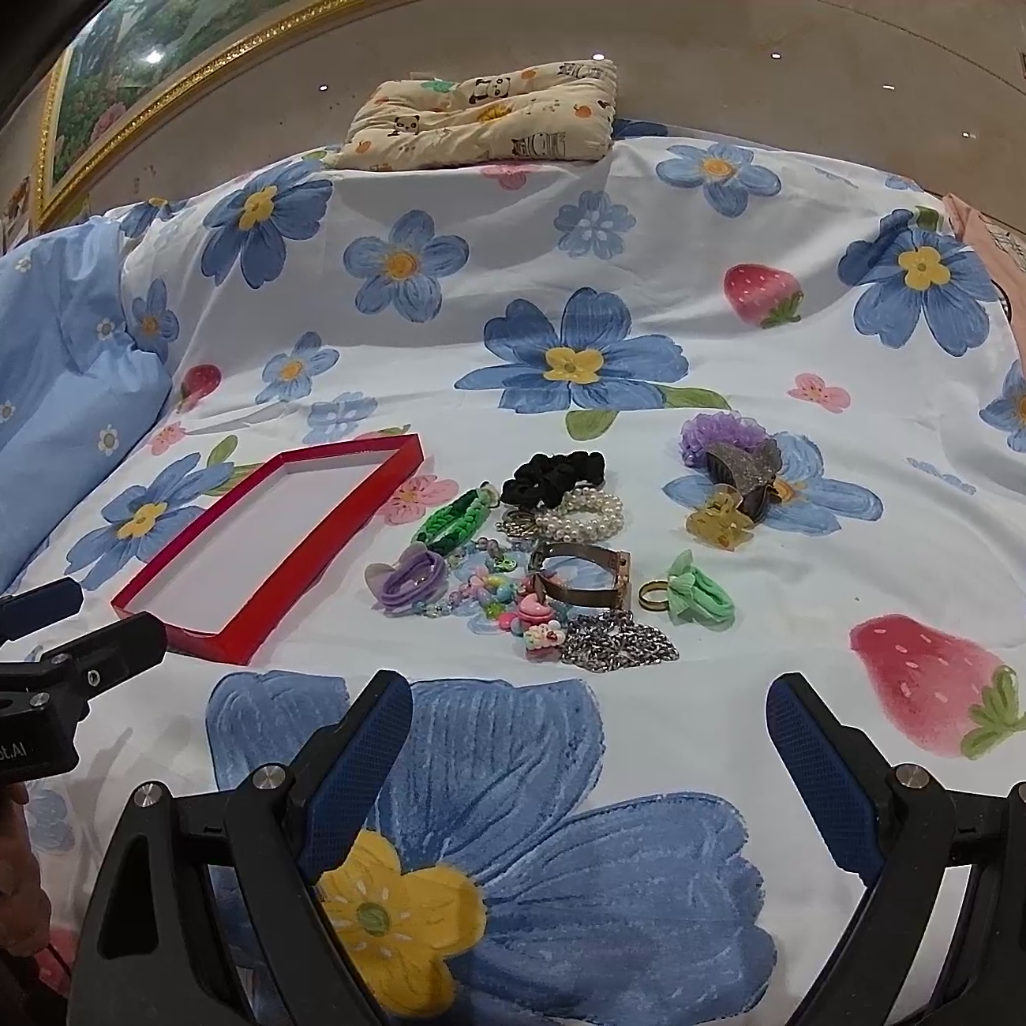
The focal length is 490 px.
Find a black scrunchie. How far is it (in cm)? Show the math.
Position in the image: (542, 479)
Opposite edges: (505, 484), (604, 476)
Apparent size = √((604 - 505)² + (484 - 476)²) = 99 px
Real size ≈ 7.8 cm
Depth = focal length × real size / apparent size = 490 × 7.8 / 99 = 38.6 cm
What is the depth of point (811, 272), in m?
0.553
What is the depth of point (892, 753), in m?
0.177
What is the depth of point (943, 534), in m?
0.318
